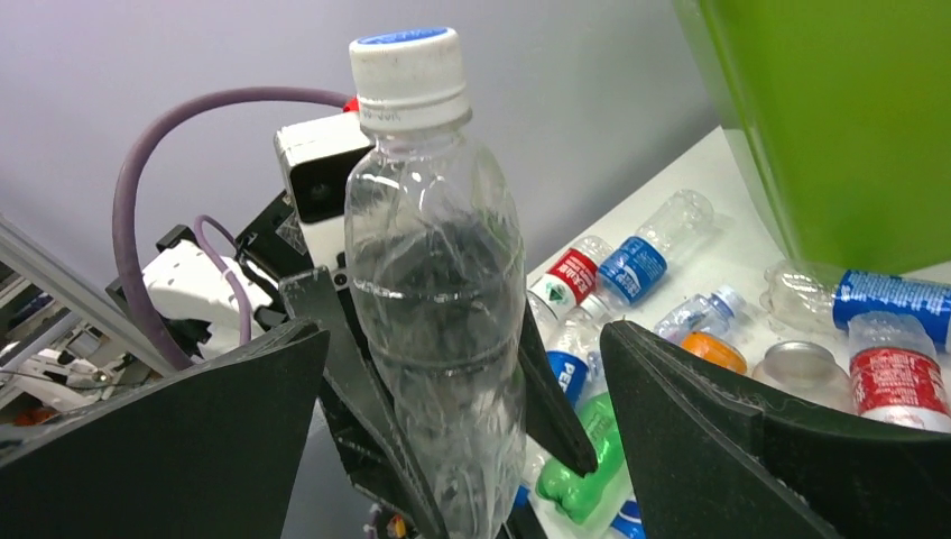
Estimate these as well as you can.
- Horizontal alignment with the crushed blue-labelled bottle at (704, 314) requires moving which way, left or right?
- Right.
- What is the projected distance from the fingertips to the crushed blue-labelled bottle at (704, 314) along the approach direction? Round it.
- 21 cm.
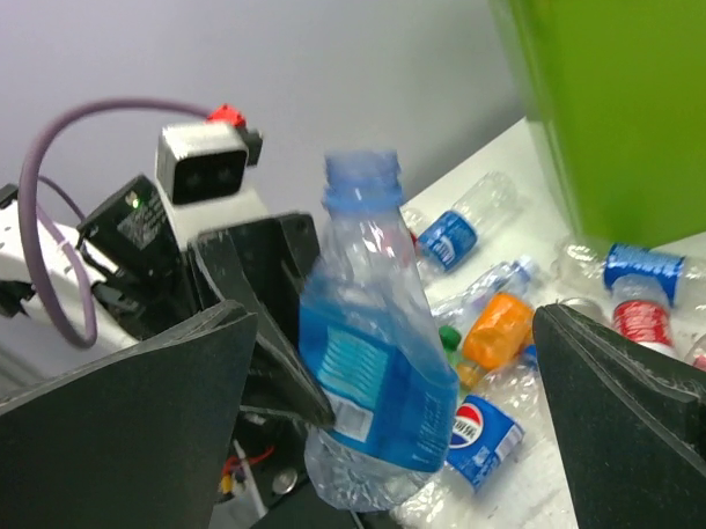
- Horizontal alignment with the red-and-white label at (639, 315) requires moving which way, left or right?
- Right.
- What is the projected distance from the fingertips to the red-and-white label at (639, 315) along the approach direction? Round it.
- 18 cm.
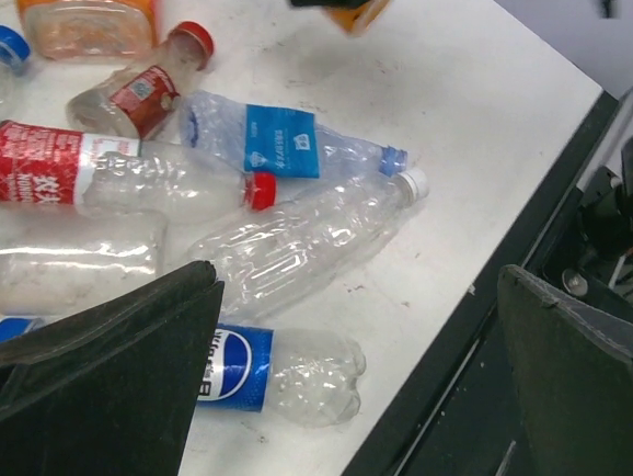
- Horizontal alignment with the bottle at (124, 108) requires moving which way, left or right?
- Left.
- What is the projected distance from the fingertips to the label at (41, 168) along the approach direction? Round it.
- 13 cm.
